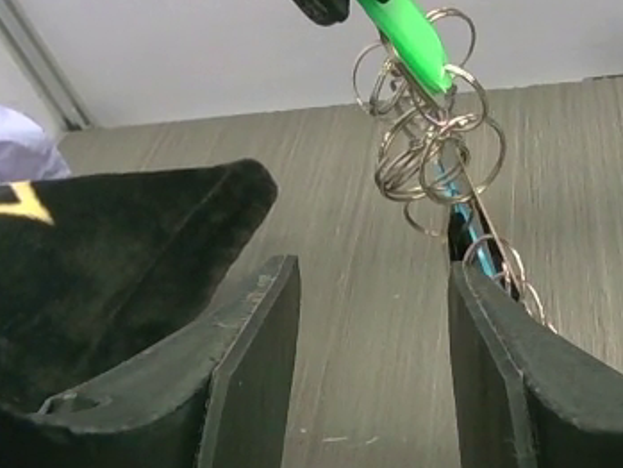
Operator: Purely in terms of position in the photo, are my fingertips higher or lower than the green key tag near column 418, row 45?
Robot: Lower
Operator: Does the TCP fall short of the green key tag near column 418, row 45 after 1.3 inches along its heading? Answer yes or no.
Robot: No
